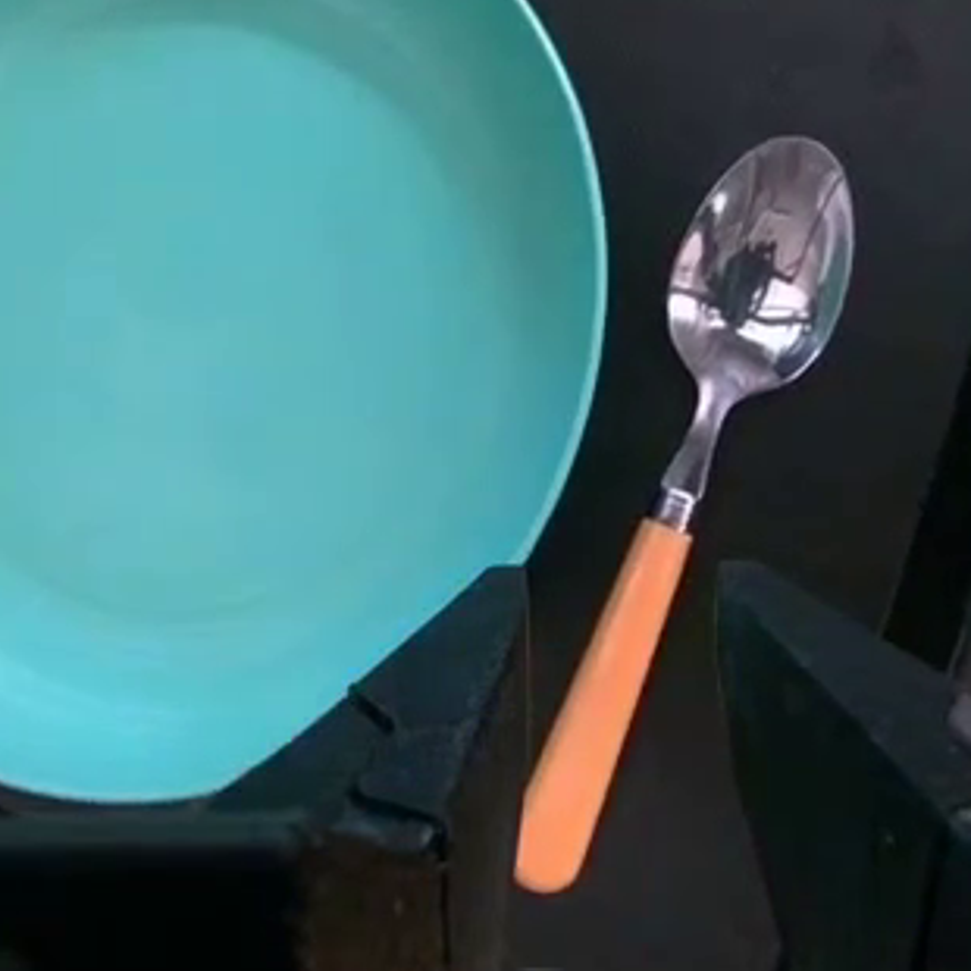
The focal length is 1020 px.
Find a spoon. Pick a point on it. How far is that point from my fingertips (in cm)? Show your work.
Where the fingertips would meet: at (633, 607), depth ~ 10.9 cm
Spoon: at (721, 336), depth ~ 25.1 cm
Forward = object depth - fingertip depth = 25.1 - 10.9 = 14.2 cm
Right of the fingertips ~ 3.6 cm
Down from the fingertips ~ -4.3 cm
Total distance = sqrt(forward**2 + right**2 + down**2) = sqrt(14.2**2 + 3.6**2 + (-4.3)**2) = 15.3 cm
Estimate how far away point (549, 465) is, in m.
0.237
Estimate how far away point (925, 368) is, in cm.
25.5
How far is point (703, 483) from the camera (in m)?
0.259
